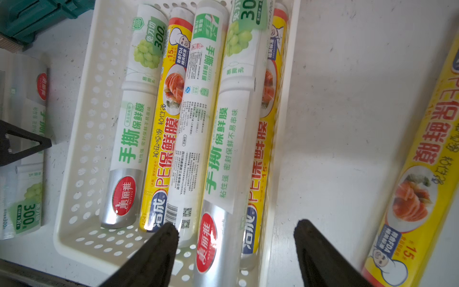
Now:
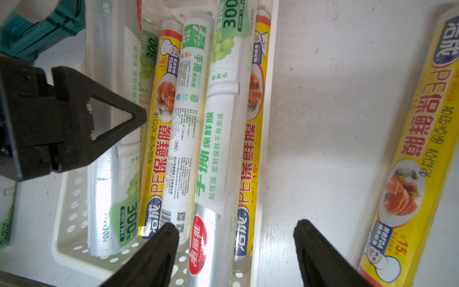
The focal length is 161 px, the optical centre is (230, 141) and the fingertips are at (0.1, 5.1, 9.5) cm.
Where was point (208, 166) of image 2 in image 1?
[220, 164]
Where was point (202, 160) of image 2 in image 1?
[213, 157]
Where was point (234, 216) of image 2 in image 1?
[244, 215]
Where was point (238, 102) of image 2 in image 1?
[253, 98]
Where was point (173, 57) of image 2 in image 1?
[183, 47]
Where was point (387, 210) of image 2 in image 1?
[396, 215]
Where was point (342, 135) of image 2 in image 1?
[353, 137]
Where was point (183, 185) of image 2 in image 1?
[190, 181]
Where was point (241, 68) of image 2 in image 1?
[258, 64]
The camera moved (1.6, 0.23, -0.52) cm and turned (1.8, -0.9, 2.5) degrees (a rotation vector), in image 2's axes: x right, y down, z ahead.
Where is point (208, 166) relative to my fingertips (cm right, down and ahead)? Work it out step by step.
In image 1: (220, 164)
Lens distortion: small
With the camera's turn undone = (220, 164) rotated by (-1.8, 0.9, -2.5) degrees = (224, 170)
Shift in x = 224 - 208 = 16 px
Pixels from centre = 224 - 230 = -6 px
Depth = (focal length * move right - pixels from centre * move ahead) / shift = (161 * 1.6 - (-6) * (-0.52)) / 16 = (257.6 - 3.12) / 16 = 254.48 / 16 = 15.9 cm
Right of the camera ~ -2.2 cm
Down from the camera ~ 2.3 cm
From the fingertips = (right, down, depth) - fingertips = (-2.2, 2.3, 15.9) - (0.1, 5.1, 9.5) = (-2.3, -2.8, 6.4) cm
Between the fingers? no
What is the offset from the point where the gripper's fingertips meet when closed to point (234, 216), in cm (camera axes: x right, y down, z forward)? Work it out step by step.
In image 1: (244, 215)
Lens distortion: small
With the camera's turn undone = (244, 215) rotated by (-1.8, 0.9, -2.5) degrees = (250, 221)
Shift in x = 250 - 234 = 16 px
Pixels from centre = 250 - 230 = 20 px
Depth = (focal length * move right - pixels from centre * move ahead) / shift = (161 * 1.6 - 20 * (-0.52)) / 16 = (257.6 - (-10.4)) / 16 = 268 / 16 = 16.8 cm
Right of the camera ~ 0.4 cm
Down from the camera ~ 7.3 cm
From the fingertips = (right, down, depth) - fingertips = (0.4, 7.3, 16.8) - (0.1, 5.1, 9.5) = (0.3, 2.2, 7.3) cm
Between the fingers? no
